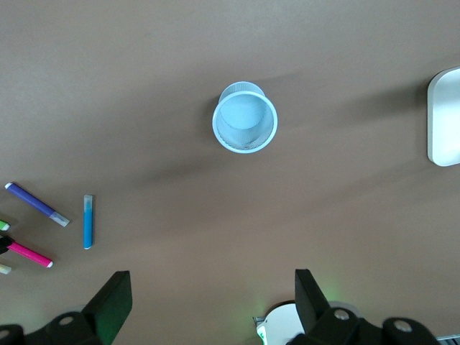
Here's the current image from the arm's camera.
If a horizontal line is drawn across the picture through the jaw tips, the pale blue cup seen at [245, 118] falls above it.
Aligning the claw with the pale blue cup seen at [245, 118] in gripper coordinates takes 3.7 centimetres right and 11.6 centimetres up.
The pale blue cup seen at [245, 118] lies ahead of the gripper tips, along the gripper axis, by 32.3 centimetres.
